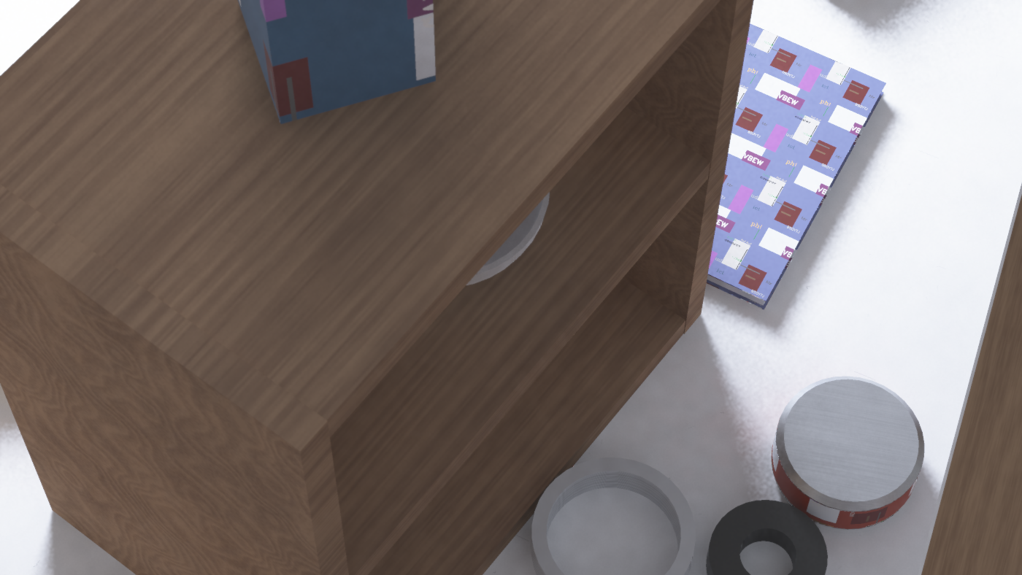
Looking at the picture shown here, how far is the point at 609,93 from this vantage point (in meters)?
1.060

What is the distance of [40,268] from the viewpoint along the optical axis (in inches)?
40.31

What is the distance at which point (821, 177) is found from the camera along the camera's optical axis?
1.469 m

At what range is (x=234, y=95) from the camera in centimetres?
105.8

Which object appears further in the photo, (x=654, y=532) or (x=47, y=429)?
(x=654, y=532)

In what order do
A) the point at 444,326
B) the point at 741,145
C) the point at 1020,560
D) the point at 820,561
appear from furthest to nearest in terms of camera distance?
the point at 1020,560
the point at 741,145
the point at 820,561
the point at 444,326

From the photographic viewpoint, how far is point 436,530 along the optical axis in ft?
4.423

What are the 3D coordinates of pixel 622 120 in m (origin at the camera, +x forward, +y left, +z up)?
(1.267, -0.059, 0.089)

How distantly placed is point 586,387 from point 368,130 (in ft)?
1.248

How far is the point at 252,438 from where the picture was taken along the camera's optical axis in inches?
39.62

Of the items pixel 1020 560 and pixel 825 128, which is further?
pixel 1020 560

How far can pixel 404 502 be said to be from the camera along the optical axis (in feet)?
3.808

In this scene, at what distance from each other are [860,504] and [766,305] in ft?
0.505

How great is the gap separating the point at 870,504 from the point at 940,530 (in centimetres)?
87.5

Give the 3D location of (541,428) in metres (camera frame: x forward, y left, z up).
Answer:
(1.379, -0.018, -0.082)

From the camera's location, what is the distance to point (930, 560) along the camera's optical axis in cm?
217.4

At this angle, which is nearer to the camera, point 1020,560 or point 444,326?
point 444,326

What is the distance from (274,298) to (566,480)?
0.386 metres

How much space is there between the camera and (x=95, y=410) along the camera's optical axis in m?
1.141

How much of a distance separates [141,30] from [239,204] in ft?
0.340

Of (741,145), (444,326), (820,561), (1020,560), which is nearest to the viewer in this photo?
(444,326)

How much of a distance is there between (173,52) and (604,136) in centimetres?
28.0

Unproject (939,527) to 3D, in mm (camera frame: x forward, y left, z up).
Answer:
(2190, -395, -221)
